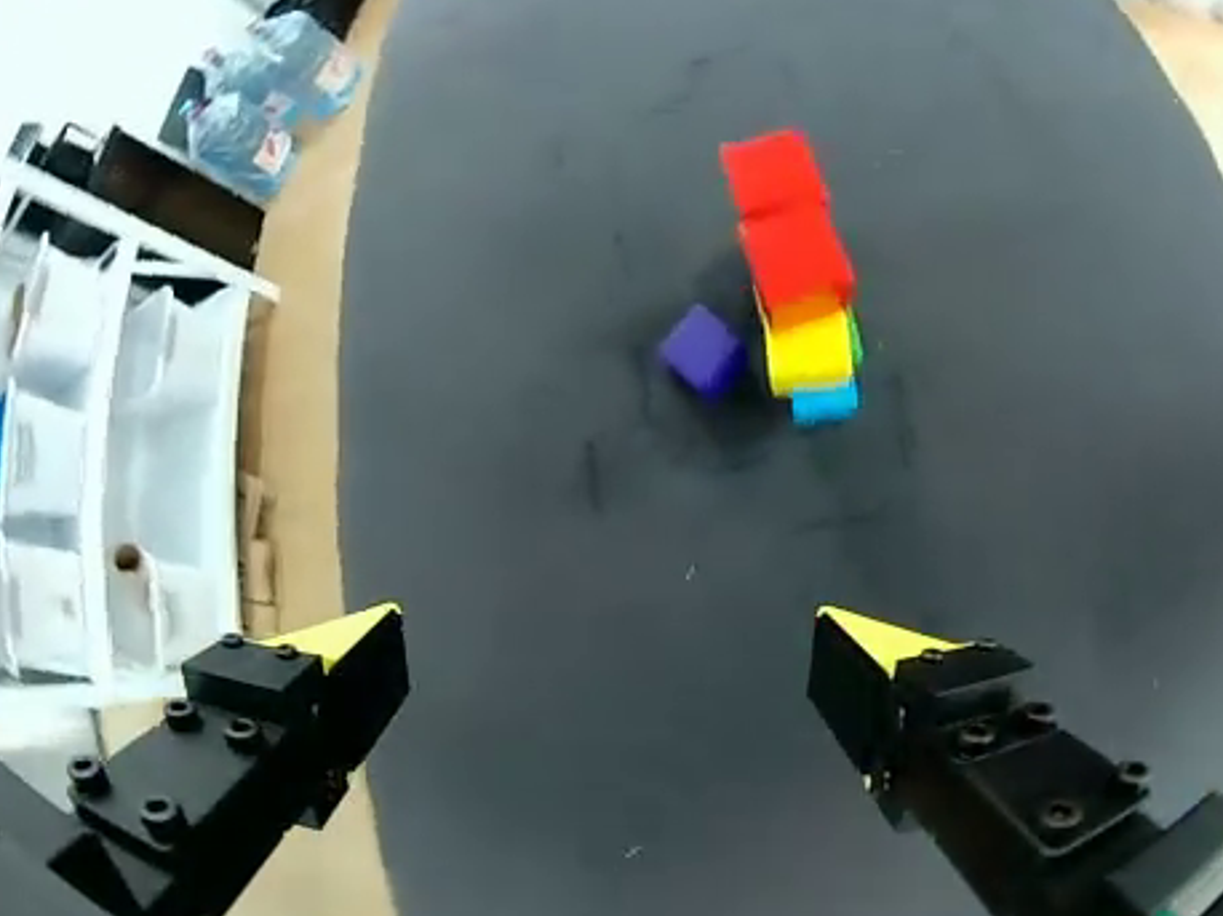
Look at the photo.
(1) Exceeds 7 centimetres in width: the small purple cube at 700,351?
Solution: no
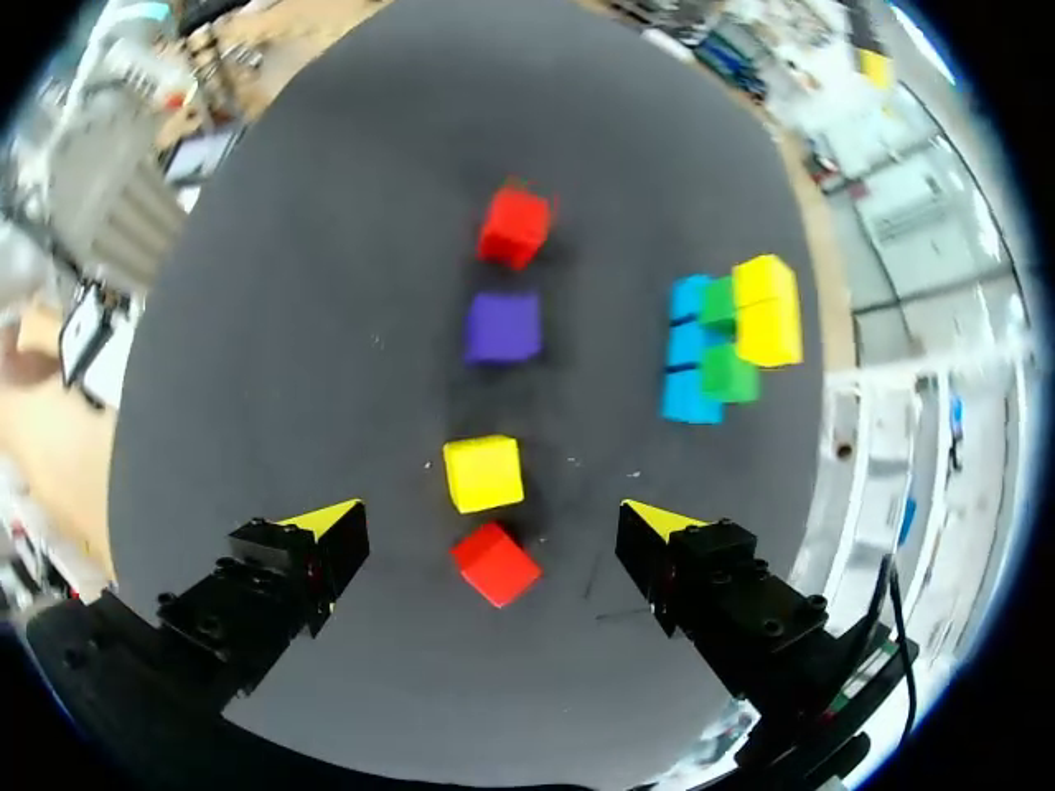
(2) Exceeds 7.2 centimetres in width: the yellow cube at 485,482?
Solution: no
